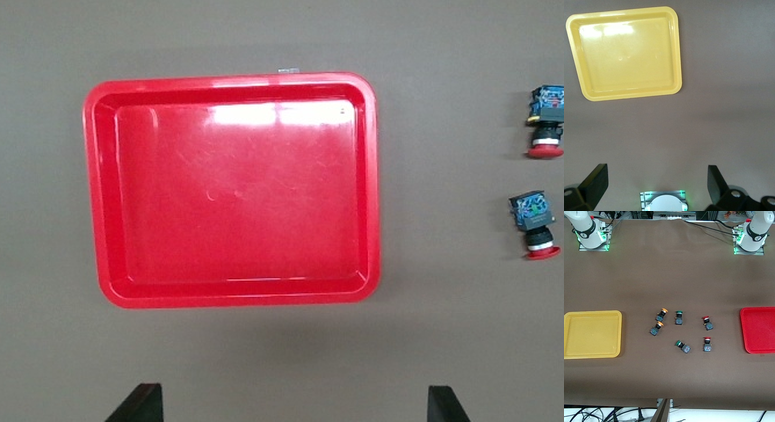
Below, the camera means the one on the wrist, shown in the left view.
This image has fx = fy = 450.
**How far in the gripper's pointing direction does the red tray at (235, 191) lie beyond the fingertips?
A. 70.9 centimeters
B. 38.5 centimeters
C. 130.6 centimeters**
B.

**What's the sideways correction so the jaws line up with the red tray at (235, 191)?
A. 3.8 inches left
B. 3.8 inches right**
A.

